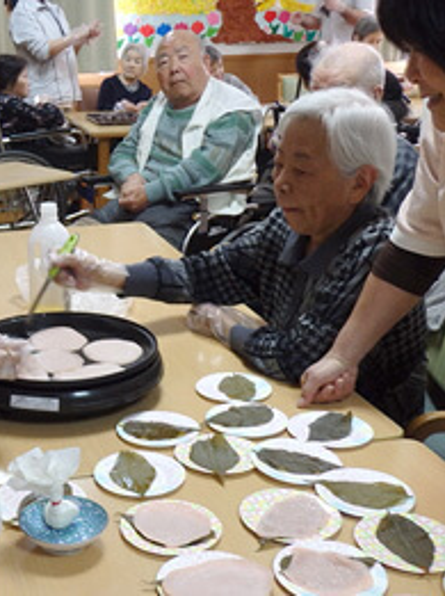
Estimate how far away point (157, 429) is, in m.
1.336
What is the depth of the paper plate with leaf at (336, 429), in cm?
133.9
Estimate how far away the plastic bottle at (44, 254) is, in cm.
192.7
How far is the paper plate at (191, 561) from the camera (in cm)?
101.2
